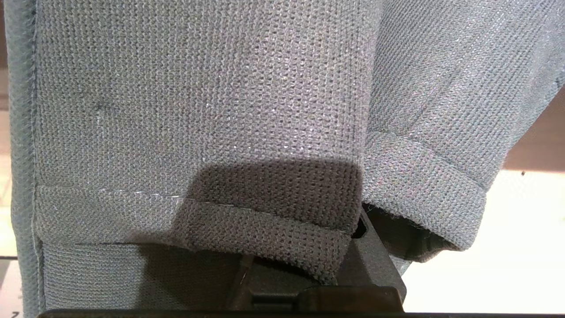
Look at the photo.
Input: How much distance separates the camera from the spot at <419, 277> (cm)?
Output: Approximately 61.2 cm.
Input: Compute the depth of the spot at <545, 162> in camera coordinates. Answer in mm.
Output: The spot at <545, 162> sits about 700 mm away.
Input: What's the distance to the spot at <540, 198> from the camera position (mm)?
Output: Around 671 mm.
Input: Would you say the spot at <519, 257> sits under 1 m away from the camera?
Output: yep
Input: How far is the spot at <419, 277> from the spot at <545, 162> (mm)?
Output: 443 mm
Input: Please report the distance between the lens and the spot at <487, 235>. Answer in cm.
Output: That's 64.0 cm.
